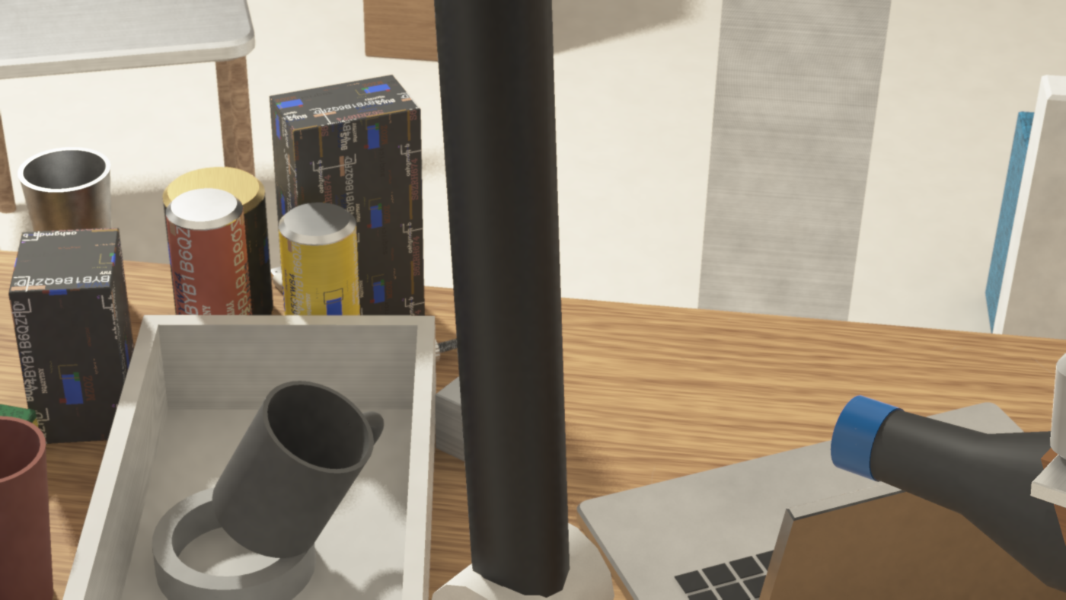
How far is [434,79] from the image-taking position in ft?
11.448

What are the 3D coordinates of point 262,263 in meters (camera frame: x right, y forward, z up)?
(-0.200, 1.337, 0.027)

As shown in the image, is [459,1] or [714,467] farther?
[714,467]

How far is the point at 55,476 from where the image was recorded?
1213 millimetres

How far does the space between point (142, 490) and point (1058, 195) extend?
100.3 cm

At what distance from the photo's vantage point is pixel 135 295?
1.398 meters

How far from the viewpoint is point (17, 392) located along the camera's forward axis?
1.291 m

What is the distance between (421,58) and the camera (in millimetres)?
3551

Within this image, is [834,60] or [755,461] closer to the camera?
[755,461]

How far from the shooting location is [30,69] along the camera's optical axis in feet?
8.211

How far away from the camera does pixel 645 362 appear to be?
133.6 centimetres

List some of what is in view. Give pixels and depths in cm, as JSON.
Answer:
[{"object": "mug", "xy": [285, 486], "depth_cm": 105.7}, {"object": "box", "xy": [71, 330], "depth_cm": 119.3}]

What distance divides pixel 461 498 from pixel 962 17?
2.835 metres

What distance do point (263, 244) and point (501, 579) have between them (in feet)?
1.743

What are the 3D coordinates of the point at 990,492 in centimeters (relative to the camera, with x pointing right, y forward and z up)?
(16.5, 65.2, -6.9)

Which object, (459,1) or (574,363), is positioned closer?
(459,1)

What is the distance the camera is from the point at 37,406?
1.223m

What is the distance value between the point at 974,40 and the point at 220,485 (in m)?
2.873
